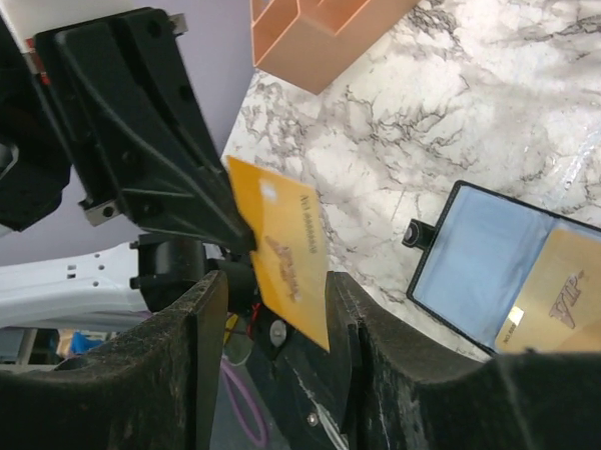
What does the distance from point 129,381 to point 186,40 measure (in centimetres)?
67.4

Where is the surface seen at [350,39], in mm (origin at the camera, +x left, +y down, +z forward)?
(-52, -193, 451)

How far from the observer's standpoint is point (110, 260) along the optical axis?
45.4 cm

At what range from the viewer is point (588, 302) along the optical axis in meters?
0.24

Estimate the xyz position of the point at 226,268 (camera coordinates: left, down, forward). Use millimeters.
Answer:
(86, 51, 509)

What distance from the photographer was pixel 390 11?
424 millimetres

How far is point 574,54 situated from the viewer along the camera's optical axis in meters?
0.29

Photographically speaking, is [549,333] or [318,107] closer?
[549,333]

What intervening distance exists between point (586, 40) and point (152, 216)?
0.30 metres

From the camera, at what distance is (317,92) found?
0.52 meters

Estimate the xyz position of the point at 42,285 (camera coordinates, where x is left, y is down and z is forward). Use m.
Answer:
(0.261, 0.061, 0.434)

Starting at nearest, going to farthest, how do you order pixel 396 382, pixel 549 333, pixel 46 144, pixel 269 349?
pixel 396 382 < pixel 549 333 < pixel 46 144 < pixel 269 349

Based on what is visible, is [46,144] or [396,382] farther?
[46,144]

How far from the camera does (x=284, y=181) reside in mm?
156

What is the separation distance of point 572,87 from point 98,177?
11.79 inches

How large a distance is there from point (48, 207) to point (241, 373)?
0.32 meters

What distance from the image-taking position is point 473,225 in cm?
31.4

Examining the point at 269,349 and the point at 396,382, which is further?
the point at 269,349

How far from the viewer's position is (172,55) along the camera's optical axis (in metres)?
0.21

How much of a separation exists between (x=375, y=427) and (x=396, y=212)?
32.3cm

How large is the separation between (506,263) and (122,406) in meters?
0.28

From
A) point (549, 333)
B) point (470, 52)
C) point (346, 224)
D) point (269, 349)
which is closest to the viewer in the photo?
point (549, 333)

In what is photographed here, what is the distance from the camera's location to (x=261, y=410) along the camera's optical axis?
19.19 inches
